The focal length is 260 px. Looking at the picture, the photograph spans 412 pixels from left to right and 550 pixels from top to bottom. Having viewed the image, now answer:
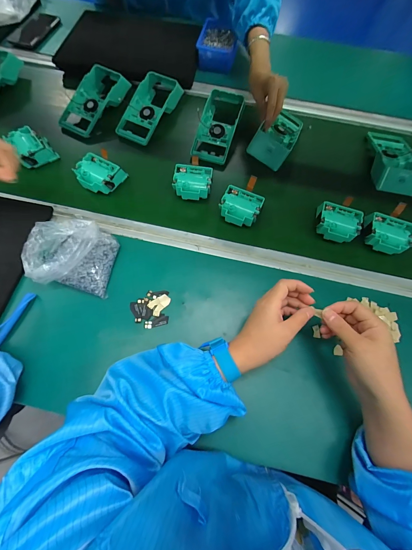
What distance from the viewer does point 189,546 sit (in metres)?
0.210

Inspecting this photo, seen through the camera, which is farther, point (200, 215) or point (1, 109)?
point (1, 109)

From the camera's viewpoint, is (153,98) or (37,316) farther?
(153,98)

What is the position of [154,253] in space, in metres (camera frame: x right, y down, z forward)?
(-0.094, -0.039, 0.474)

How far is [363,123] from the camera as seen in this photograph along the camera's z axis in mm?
622

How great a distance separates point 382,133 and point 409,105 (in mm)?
386

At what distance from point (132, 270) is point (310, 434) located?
0.382 meters

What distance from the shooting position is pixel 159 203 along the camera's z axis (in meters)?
0.538

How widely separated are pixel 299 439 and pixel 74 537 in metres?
0.311

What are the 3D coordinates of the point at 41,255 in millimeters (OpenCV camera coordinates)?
(-274, -32, 433)

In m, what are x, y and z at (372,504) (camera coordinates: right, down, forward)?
(0.199, 0.276, 0.312)

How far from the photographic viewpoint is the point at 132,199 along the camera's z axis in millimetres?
546

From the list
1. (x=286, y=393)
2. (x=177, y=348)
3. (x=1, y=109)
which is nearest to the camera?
(x=177, y=348)

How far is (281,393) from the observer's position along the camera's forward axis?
1.336 feet

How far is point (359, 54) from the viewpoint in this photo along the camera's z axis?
106.2 cm

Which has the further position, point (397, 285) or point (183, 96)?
point (183, 96)

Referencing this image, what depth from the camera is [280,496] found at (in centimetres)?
27.3

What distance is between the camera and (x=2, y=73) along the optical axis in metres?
0.629

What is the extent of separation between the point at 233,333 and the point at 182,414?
0.154 meters

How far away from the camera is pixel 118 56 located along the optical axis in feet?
2.180

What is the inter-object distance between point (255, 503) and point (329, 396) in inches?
7.72

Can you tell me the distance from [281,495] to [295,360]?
181 mm

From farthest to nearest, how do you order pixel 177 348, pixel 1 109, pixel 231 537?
pixel 1 109, pixel 177 348, pixel 231 537
